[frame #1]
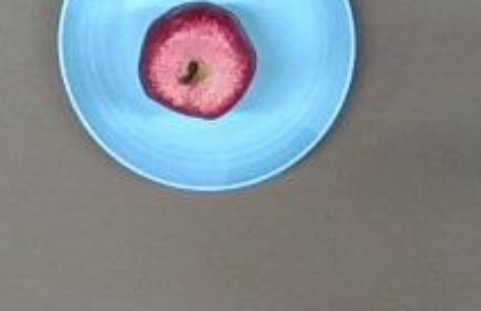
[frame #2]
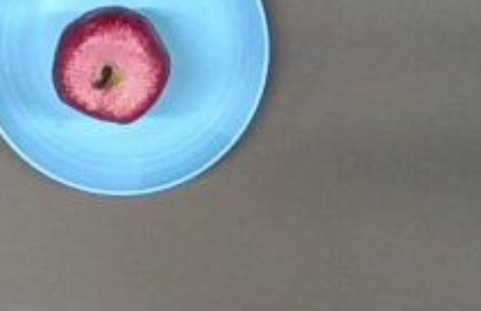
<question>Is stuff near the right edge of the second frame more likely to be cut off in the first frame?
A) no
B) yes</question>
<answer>B</answer>
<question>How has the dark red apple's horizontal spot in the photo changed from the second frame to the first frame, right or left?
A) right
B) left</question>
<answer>A</answer>
